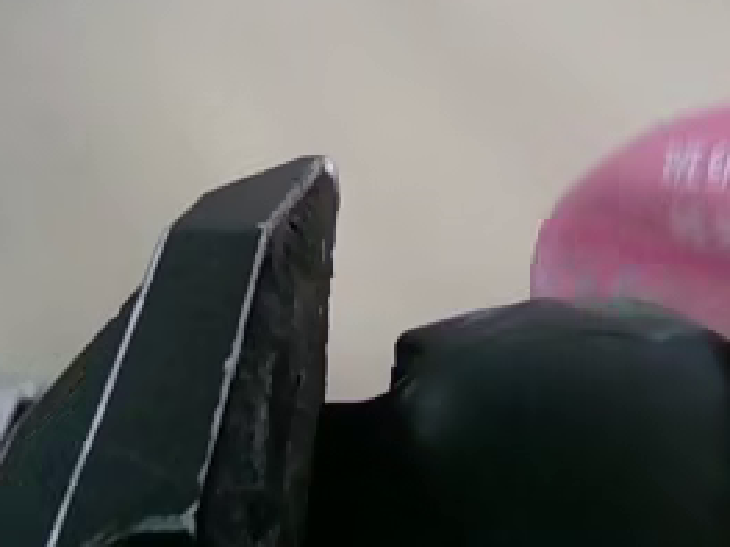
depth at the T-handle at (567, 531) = 0.073m
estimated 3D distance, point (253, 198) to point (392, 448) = 0.021m
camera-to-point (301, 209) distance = 0.084m
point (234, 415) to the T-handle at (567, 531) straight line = 0.024m
